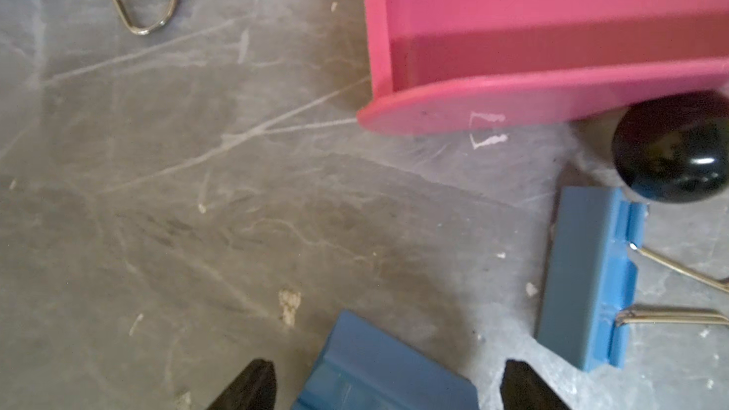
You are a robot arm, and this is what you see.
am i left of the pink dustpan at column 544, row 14 Yep
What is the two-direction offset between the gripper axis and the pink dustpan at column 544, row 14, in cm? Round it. Right: 5cm, up: 9cm
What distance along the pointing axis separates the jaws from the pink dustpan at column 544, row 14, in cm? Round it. 6cm
